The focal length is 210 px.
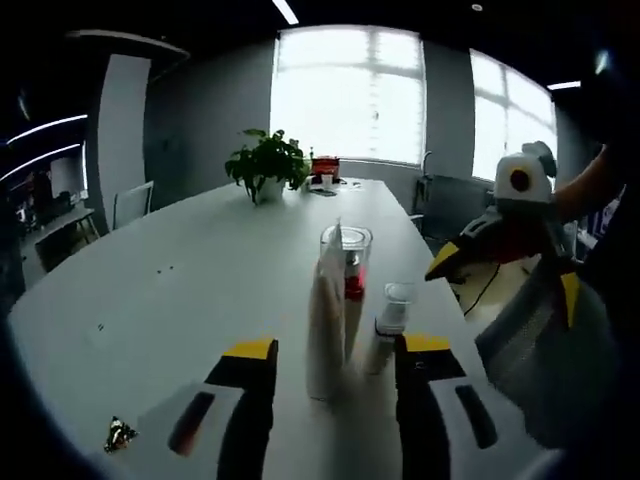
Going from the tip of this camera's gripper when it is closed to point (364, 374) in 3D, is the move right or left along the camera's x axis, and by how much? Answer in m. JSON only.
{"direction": "right", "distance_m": 0.051}

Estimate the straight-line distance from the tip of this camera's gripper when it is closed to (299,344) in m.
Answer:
0.157

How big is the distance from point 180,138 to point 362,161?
2.590 meters

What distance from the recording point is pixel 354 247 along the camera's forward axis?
0.151 m

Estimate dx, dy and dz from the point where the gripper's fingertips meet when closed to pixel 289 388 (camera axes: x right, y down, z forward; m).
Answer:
(-0.035, 0.115, 0.064)

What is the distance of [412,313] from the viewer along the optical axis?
30.4cm

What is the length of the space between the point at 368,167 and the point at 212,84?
2.397 meters

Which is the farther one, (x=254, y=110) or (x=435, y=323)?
(x=254, y=110)

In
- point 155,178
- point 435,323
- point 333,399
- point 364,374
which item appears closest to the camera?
point 333,399

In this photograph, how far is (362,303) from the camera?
0.550 feet

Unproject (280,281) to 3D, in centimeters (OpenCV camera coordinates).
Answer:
(-8.0, 7.9, 38.1)

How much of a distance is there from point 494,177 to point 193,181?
13.326 feet

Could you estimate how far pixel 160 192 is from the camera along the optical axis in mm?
2643

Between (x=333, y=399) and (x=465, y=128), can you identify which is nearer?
(x=333, y=399)

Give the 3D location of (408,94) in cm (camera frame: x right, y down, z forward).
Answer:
(97.2, -165.1, 185.1)

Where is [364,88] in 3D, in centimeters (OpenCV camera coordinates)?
(46.4, -170.3, 191.3)

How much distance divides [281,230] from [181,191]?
9.536 feet

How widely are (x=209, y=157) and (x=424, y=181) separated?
8.575ft

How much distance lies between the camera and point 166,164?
2.458 meters

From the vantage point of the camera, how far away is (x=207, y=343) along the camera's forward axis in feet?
0.753

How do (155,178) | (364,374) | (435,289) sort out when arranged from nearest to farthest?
(364,374) < (435,289) < (155,178)

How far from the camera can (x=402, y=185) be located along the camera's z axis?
218.7 cm

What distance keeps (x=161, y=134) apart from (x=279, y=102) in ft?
6.702

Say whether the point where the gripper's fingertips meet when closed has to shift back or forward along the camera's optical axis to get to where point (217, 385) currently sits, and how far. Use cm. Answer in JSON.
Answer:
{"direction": "back", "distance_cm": 6.6}

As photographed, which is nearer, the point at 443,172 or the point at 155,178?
the point at 443,172

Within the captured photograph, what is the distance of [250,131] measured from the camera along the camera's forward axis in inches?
33.41

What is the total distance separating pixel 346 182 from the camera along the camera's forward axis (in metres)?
1.519
